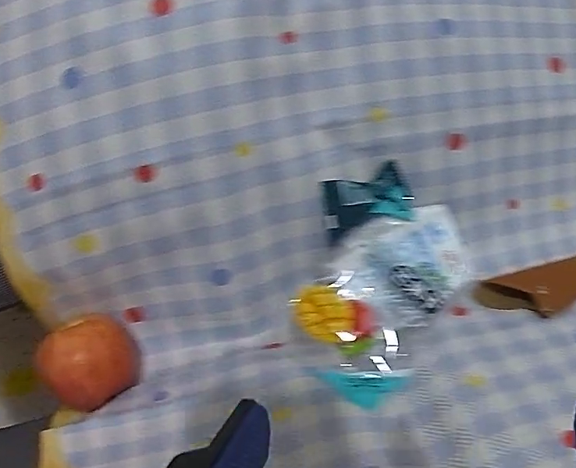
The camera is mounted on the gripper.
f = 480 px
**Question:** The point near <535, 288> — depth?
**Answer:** 351 millimeters

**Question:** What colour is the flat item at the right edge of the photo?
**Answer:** Brown

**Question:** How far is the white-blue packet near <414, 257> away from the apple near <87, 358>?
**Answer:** 261 millimeters

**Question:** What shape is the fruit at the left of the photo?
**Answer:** Round

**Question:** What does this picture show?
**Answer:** A reddish apple, a shiny plastic packet with teal ends and a brown item lie on a checked cloth with coloured dots.

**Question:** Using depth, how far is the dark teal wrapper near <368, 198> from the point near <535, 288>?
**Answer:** 155 millimeters

